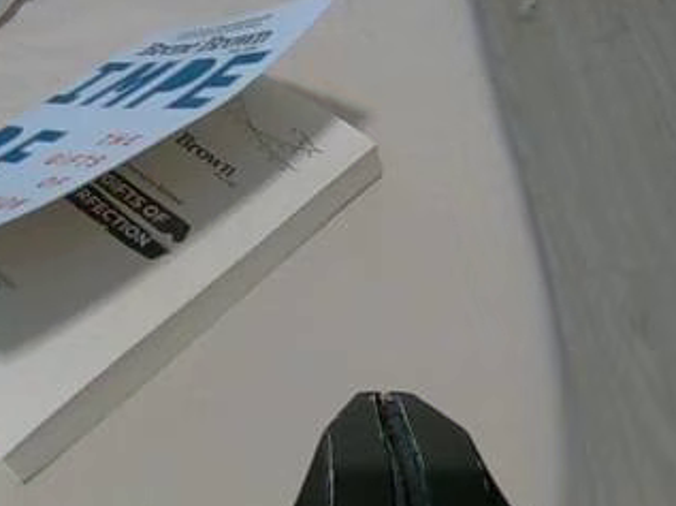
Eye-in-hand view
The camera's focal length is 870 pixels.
Q: Work out how far the surface at 167,349 is from the camera's viewpoint.
A: In camera coordinates, the surface at 167,349 has a depth of 32.7 centimetres.
Q: Of the book located at 90,263 and the surface at 649,65, which lies nearer to the camera?
A: When the book located at 90,263 and the surface at 649,65 are compared by distance to the camera, the closer is the book located at 90,263.
Q: Depth-wise, which is further back, the surface at 564,48 or the surface at 26,154?
A: Of the surface at 564,48 and the surface at 26,154, the one sitting further away is the surface at 564,48.
